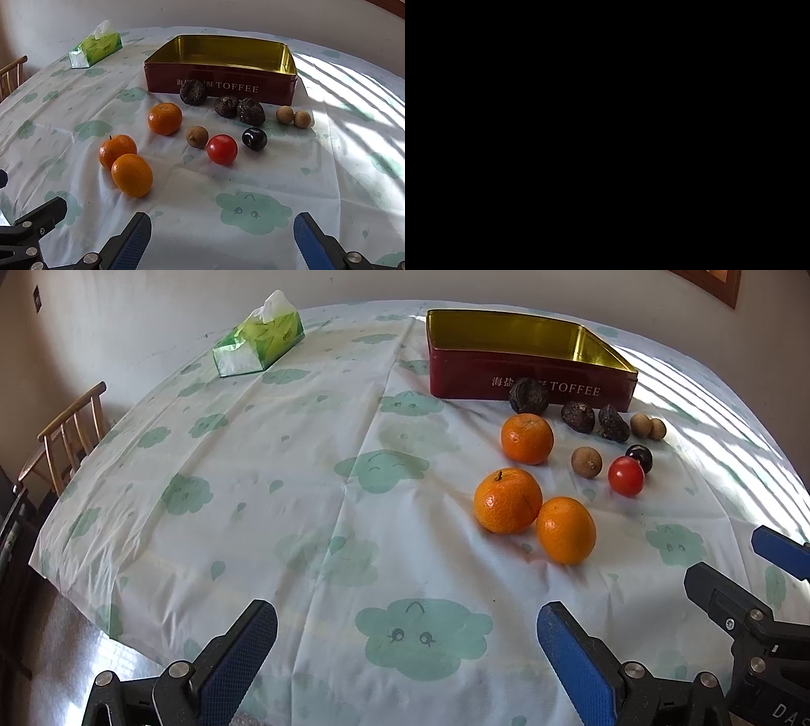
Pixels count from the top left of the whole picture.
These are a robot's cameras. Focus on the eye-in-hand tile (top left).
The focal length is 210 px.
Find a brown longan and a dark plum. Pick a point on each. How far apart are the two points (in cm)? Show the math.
Brown longan: at (197, 136), depth ≈ 21.7 cm
Dark plum: at (254, 138), depth ≈ 21.9 cm
Gap in the image plane ≈ 6.0 cm
Depth gap = 21.9 - 21.7 = 0.2 cm
Total distance = √(gap in the image plane² + depth gap²) = √(6.0² + 0.2²) = 6.0 cm
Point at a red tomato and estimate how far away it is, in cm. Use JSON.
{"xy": [222, 149], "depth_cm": 20.0}
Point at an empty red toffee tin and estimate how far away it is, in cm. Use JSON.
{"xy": [220, 85], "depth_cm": 29.0}
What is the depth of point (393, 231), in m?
0.16
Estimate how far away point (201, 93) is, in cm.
27.3
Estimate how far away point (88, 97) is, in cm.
31.2
